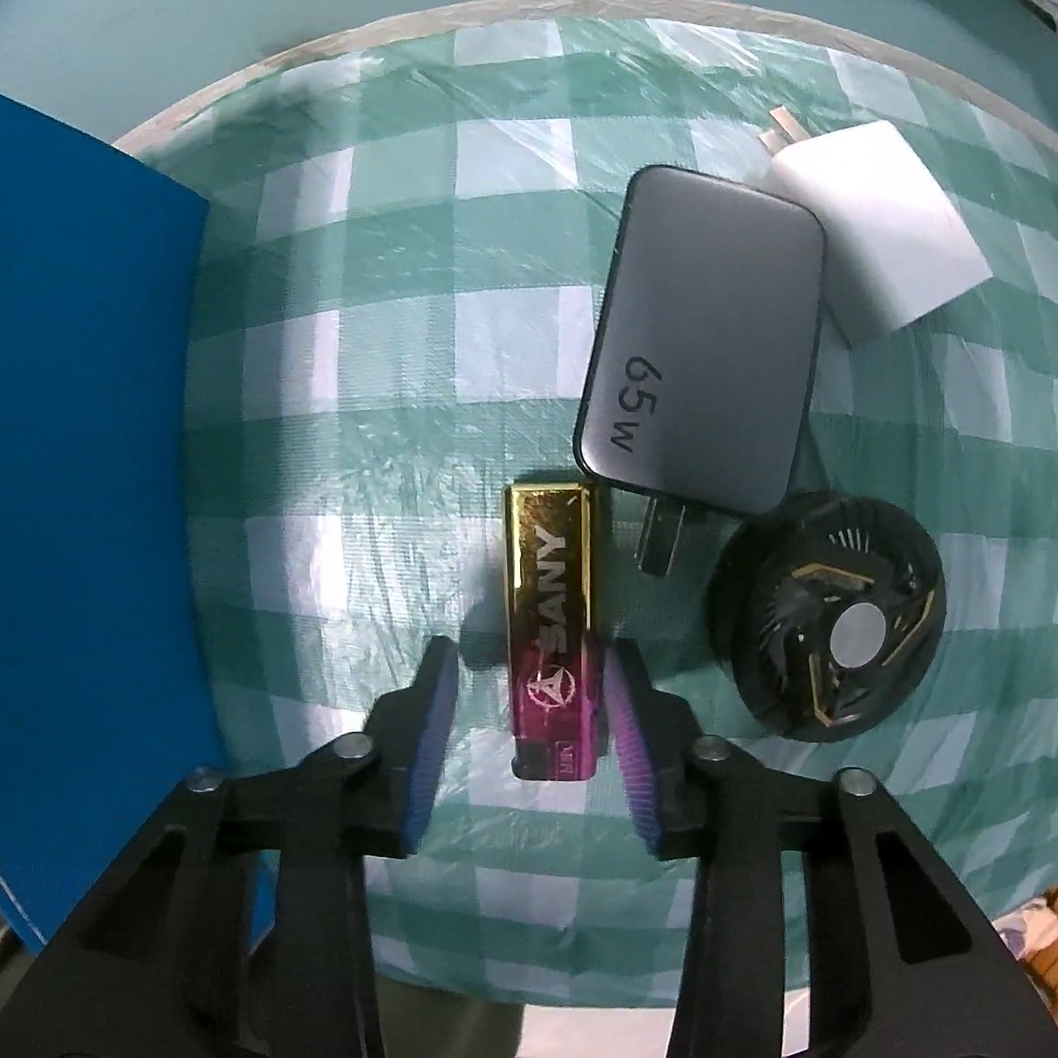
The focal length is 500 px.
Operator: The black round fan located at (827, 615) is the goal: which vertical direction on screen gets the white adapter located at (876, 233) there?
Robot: Down.
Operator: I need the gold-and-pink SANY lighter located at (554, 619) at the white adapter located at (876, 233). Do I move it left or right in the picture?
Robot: Right.
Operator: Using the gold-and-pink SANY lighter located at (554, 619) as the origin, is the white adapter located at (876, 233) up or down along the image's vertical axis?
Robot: Up.
